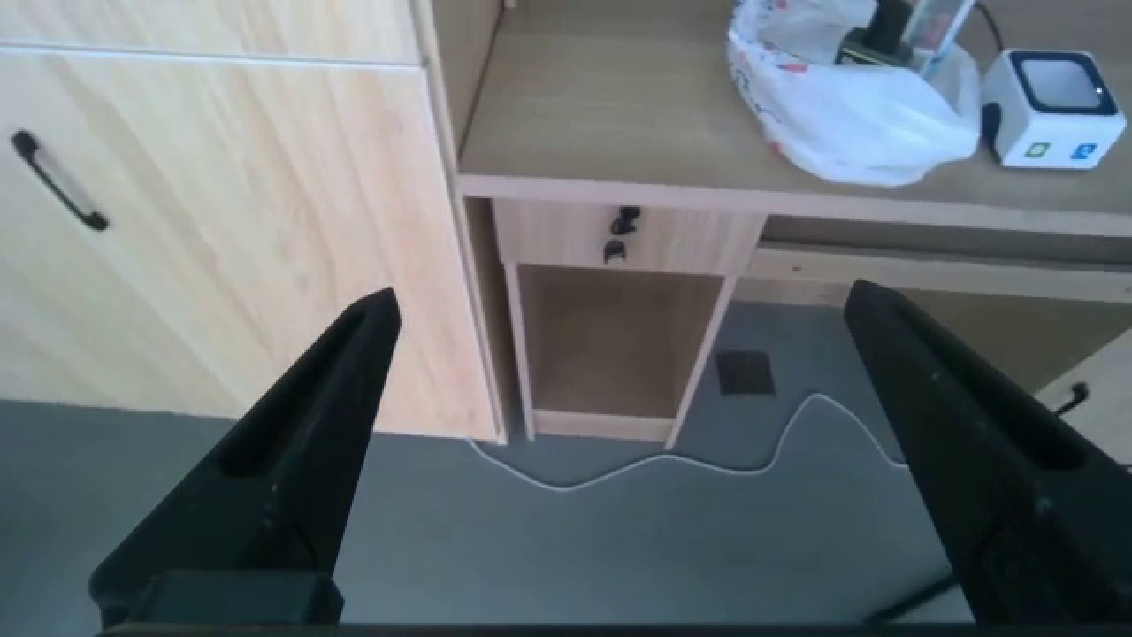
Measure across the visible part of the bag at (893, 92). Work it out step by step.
Real span ≈ 24.6 cm
Endpoints: (741, 92), (979, 92)
Span in the image = 979 - 741 = 238 px
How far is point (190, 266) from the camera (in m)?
0.725
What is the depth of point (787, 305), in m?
1.342
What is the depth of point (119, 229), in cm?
67.9
